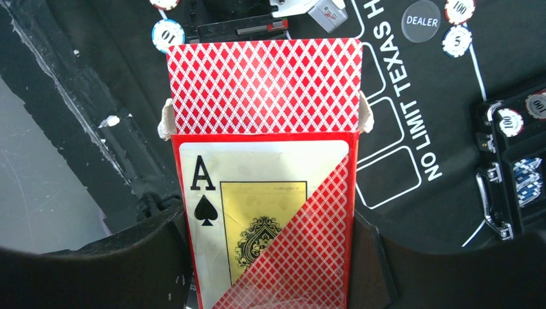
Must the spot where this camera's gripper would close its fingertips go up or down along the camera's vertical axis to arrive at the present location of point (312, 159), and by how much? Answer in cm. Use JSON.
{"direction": "up", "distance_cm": 1.8}

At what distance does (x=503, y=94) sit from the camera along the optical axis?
1.247 ft

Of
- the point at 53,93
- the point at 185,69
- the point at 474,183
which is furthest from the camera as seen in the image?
the point at 474,183

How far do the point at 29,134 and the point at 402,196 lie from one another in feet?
1.740

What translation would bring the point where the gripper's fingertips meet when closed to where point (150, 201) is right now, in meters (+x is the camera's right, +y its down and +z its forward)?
(-0.174, 0.045, 0.249)

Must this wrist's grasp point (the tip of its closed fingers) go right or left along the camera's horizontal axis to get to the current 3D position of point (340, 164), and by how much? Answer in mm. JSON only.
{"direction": "right", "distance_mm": 25}

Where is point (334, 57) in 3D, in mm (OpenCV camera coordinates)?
(19, -31, 85)

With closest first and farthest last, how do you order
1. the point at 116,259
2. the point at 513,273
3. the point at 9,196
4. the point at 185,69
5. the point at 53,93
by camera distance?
the point at 513,273 < the point at 116,259 < the point at 185,69 < the point at 53,93 < the point at 9,196

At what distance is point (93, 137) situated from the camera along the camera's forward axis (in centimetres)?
36.8

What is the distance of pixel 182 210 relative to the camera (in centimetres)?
11.1

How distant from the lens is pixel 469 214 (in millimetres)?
445

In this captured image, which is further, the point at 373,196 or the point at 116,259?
the point at 373,196

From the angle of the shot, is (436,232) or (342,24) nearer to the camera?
(342,24)

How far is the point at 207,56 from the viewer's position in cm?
8.9

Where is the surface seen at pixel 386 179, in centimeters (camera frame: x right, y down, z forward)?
(17.0, 3.3, 41.7)

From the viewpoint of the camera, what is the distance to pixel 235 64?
0.291 ft

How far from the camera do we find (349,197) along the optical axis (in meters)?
0.097

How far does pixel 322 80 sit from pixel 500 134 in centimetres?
39.8

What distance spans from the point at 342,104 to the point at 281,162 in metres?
0.027

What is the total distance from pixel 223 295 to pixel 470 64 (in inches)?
17.23

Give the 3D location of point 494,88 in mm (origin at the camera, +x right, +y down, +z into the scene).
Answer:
(315, -98, 392)

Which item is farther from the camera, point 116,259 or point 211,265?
point 211,265

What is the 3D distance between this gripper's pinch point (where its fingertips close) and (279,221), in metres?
0.048

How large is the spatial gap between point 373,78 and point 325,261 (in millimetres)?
330

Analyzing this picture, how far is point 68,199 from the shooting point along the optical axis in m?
0.389

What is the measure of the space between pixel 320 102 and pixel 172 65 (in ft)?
0.163

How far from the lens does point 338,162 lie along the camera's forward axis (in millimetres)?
94
